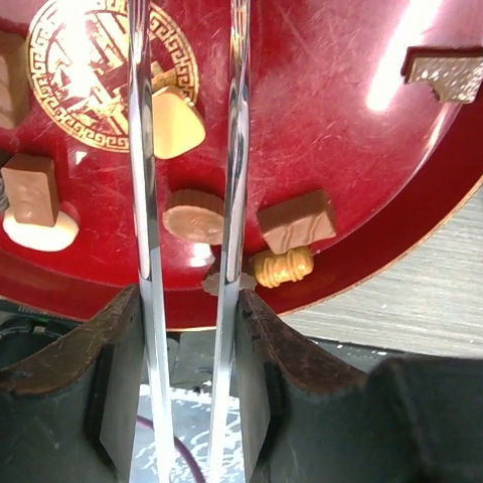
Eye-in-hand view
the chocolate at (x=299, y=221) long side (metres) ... 0.03
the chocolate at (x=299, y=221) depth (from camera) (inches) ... 8
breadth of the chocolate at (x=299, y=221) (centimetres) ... 2
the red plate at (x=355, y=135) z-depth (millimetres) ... 186
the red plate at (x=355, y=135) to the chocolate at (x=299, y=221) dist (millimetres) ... 46
